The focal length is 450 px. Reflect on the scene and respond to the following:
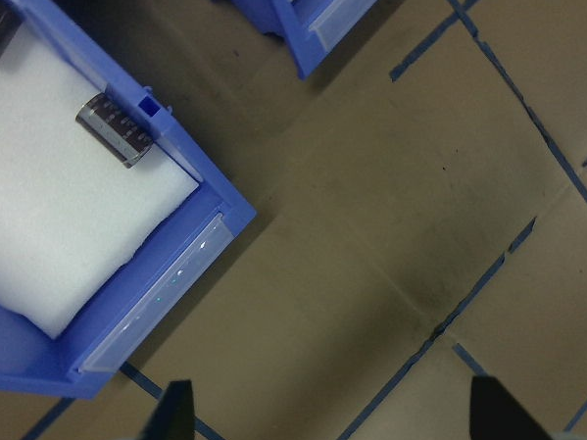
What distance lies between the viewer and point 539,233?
1.699ft

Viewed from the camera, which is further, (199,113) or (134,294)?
(199,113)

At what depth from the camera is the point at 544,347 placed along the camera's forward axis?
536mm

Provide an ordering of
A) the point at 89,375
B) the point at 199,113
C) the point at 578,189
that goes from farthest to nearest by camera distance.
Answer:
the point at 578,189, the point at 199,113, the point at 89,375

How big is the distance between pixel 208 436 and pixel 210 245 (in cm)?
20.6

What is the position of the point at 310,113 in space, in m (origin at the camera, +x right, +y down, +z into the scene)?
(0.016, -0.102, 0.434)

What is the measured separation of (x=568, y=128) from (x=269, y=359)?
1.381 feet

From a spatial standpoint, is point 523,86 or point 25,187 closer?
point 25,187

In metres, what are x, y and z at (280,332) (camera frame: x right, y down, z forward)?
(-0.013, 0.112, 0.448)

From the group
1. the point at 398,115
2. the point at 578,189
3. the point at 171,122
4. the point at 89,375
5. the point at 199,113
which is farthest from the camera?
the point at 578,189

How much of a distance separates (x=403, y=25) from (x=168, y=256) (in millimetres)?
318

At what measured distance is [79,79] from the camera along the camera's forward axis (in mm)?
348

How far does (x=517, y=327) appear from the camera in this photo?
0.522m

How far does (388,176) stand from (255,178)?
0.138 meters

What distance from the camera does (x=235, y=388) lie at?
44.1 centimetres

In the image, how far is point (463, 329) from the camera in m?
0.503

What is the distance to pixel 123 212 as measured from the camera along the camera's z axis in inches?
14.64

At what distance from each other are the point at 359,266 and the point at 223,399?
18.7cm

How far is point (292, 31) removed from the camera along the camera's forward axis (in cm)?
34.0

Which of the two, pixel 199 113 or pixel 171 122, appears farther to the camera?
pixel 199 113

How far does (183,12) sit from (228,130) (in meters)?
0.107

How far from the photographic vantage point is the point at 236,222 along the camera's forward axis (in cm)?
36.5

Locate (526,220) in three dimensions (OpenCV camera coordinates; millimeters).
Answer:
(265, 0, 512)
